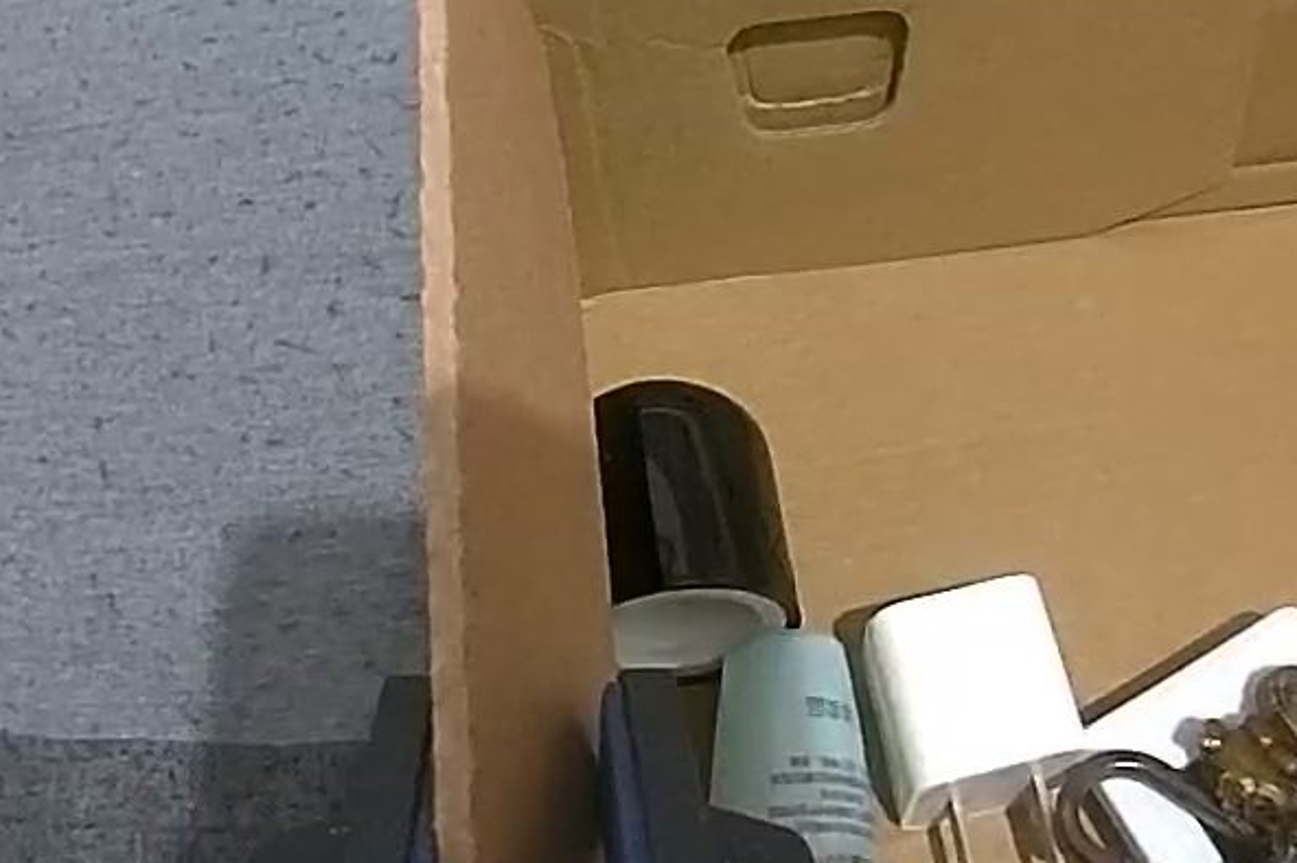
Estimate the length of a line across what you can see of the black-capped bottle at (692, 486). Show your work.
Physical span ~ 4.5 cm
Edges: (684, 384), (709, 674)
Span in the image = sqrt((709 - 684)**2 + (674 - 384)**2) = 291 px
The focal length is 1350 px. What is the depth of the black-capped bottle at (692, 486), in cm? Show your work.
Depth = focal length * physical span / span in the image = 1350 * 4.5 / 291 = 20.9 cm
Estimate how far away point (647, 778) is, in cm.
10.2
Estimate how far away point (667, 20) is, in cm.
20.8
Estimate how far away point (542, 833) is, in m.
0.117
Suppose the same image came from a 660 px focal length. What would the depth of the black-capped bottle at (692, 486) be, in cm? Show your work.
Depth = focal length * physical span / span in the image = 660 * 4.5 / 291 = 10.2 cm
